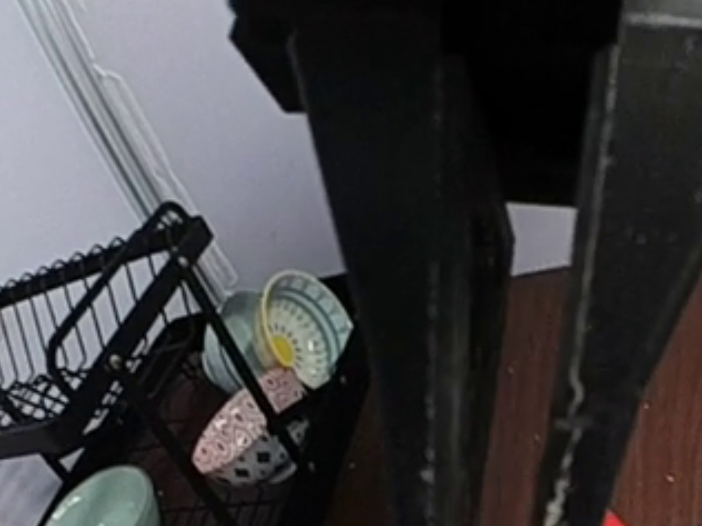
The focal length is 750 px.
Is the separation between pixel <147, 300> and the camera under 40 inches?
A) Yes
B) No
A)
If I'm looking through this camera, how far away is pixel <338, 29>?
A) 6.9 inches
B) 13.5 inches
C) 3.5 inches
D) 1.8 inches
C)
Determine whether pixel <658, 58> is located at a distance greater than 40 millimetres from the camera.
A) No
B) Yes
B)
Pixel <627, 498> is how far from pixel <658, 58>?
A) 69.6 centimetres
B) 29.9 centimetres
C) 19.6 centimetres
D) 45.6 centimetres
D)
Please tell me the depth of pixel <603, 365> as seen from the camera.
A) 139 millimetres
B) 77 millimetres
B)
